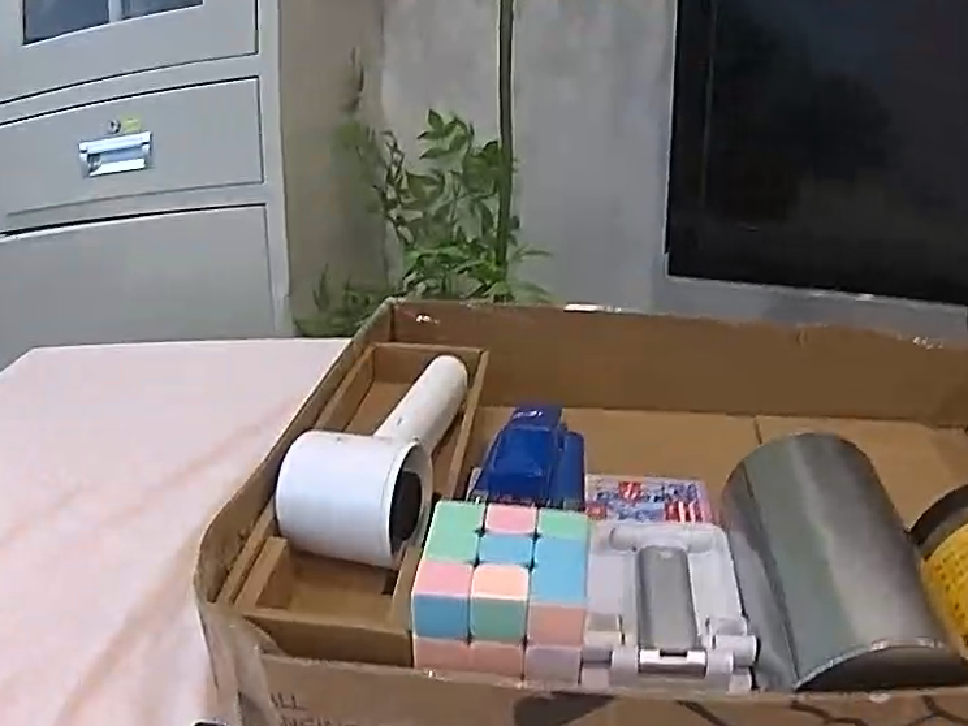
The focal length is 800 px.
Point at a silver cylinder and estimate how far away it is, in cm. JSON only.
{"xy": [822, 553], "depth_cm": 30.3}
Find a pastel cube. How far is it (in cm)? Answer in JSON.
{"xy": [497, 588], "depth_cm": 25.4}
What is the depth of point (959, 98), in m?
0.770
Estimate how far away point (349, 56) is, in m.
0.879
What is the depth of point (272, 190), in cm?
75.0
